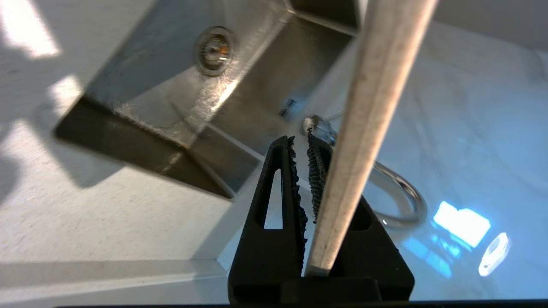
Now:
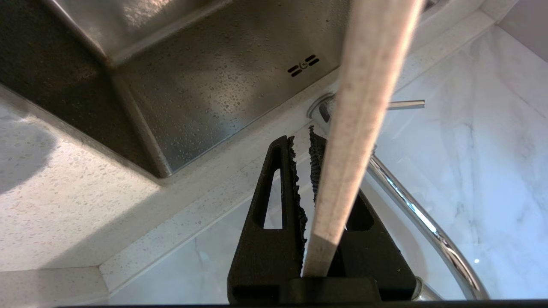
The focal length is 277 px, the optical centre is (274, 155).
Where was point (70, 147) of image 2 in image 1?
[190, 192]
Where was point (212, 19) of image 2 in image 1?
[230, 100]
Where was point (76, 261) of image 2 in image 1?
[204, 255]
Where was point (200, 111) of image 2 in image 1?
[240, 156]
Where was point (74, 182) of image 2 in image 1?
[194, 208]
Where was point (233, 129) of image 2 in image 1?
[261, 159]
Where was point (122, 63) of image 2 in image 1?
[192, 145]
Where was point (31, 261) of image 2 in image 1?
[186, 254]
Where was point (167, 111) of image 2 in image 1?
[223, 162]
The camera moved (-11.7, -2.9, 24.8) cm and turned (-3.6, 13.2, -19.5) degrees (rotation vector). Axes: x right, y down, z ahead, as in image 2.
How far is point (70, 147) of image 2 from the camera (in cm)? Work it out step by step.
Match in image 1: (190, 192)
Lens distortion: small
With the camera's turn undone = (190, 192) rotated by (3.6, -13.2, 19.5) degrees = (110, 133)
Shift in x = 110 - 70 = 40 px
Pixels from centre = 110 - 274 = -164 px
Depth = (focal length × move right - pixels from centre × move ahead) / shift = (277 × (-11.7) - (-164) × 24.8) / 40 = (-3240.9 - (-4067.2)) / 40 = 826.3 / 40 = 20.7 cm
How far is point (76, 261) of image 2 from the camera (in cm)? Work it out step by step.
Match in image 1: (204, 255)
Lens distortion: small
With the camera's turn undone = (204, 255) rotated by (3.6, -13.2, 19.5) degrees = (103, 203)
Shift in y = 203 - 261 = -58 px
Pixels from centre = 203 - 155 = 48 px
Depth = (focal length × move down - pixels from centre × move ahead) / shift = (277 × (-2.9) - 48 × 24.8) / (-58) = (-803.3 - 1190.4) / (-58) = -1993.7 / (-58) = 34.4 cm
